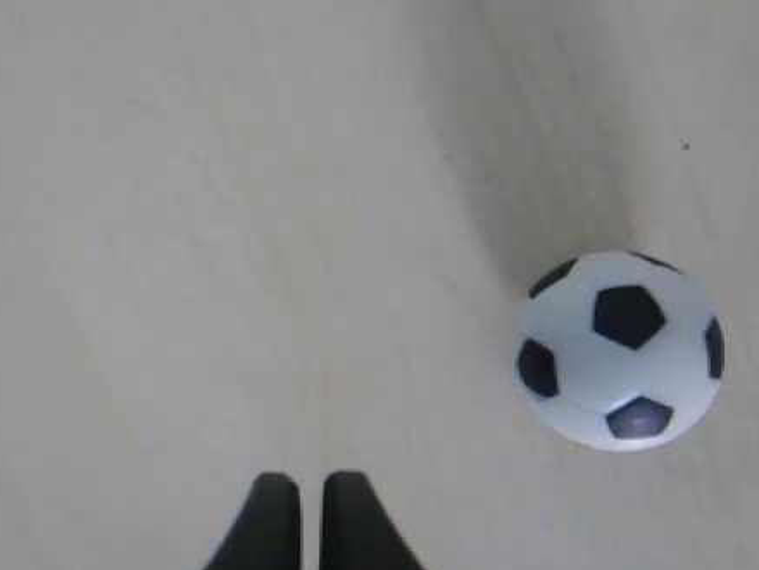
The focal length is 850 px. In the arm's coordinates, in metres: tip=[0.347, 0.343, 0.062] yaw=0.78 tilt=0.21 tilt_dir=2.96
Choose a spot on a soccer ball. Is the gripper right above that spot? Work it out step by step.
Soccer ball: pixel (620, 361)
Where the gripper would land: (342, 411)
Gap right in the picture ≈ 0.045 m
Gap up in the picture ≈ 0.021 m
Picture right, in the arm's axes = (cos(yaw), sin(yaw)) = (cos(0.78), sin(0.78)) = (0.711, 0.703)
Picture up, in the arm's axes = (-sin(yaw), cos(yaw)) = (-0.703, 0.711)
Move = gap right × picture right + gap up × picture up = 0.045 × (0.711, 0.703) + 0.021 × (-0.703, 0.711) = (0.017, 0.047) m
Goal = tip + move = (0.347, 0.343) + (0.017, 0.047) = (0.364, 0.390) m
Distance to move = √(0.017² + 0.047²) = 0.050 m
Lined up (within 0.02 m)? 0.050 ≥ 0.02, so no
